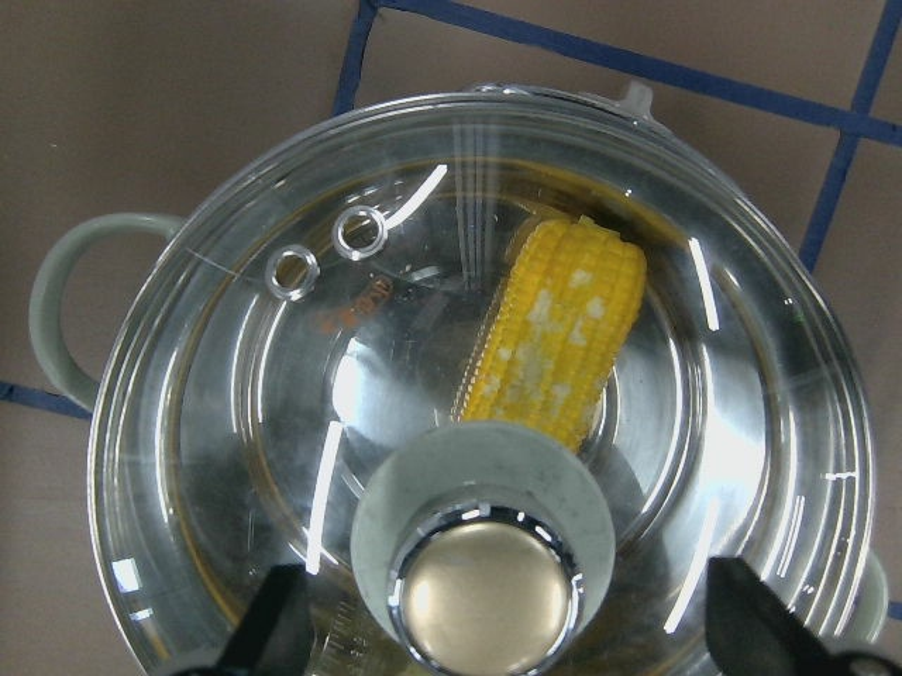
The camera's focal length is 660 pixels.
<question>What is the forward (approach-axis) distance from the jaw tips to the corn?
a) 8.1 centimeters
b) 29.0 centimeters
c) 54.7 centimeters
d) 15.4 centimeters</question>
<answer>a)</answer>
<question>I need to line up with the corn. How far sideways?
a) 3.0 centimeters to the left
b) 3.0 centimeters to the right</question>
<answer>b)</answer>
<question>My camera shows the corn; should I move up or down in this frame to point straight at it?
a) up
b) down</question>
<answer>a)</answer>
